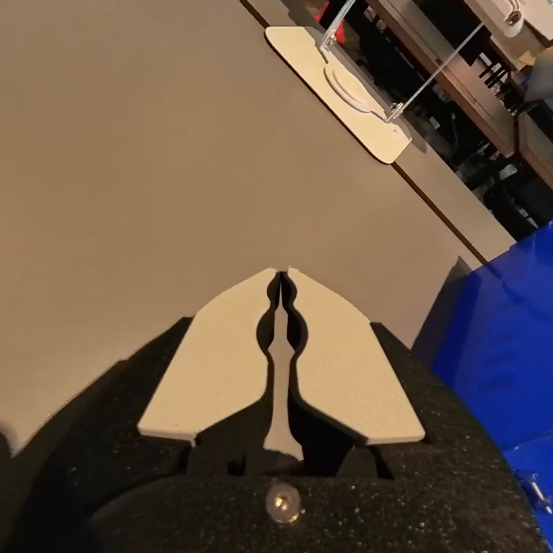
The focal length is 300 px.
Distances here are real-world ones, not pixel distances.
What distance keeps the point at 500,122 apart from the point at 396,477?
1942mm

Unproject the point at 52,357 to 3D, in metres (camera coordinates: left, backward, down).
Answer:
(0.096, -0.131, 0.035)

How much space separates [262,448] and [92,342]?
0.327 feet

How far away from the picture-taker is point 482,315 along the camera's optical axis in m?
0.258

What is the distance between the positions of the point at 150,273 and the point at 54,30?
0.190 metres

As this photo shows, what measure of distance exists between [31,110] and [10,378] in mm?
152

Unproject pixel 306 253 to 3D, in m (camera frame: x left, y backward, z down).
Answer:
(-0.025, -0.243, -0.018)

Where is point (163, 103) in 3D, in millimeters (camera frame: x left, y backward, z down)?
(85, -239, -132)

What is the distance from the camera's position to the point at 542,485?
25.0cm

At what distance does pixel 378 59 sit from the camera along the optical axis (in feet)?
5.749

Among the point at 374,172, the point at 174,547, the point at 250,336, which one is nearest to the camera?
the point at 174,547

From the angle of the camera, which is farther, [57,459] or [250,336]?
[250,336]

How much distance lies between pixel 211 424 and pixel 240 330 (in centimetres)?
3.0

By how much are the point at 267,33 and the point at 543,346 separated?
16.82 inches

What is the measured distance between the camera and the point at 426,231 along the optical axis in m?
0.367

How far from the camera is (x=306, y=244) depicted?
0.248m

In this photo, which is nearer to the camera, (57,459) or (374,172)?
(57,459)

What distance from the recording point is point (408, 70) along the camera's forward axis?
1.597 metres

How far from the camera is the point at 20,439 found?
11.4cm

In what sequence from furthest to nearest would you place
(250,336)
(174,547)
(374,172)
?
(374,172), (250,336), (174,547)

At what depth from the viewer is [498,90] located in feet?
11.357

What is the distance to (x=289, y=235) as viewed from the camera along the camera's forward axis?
0.242 meters
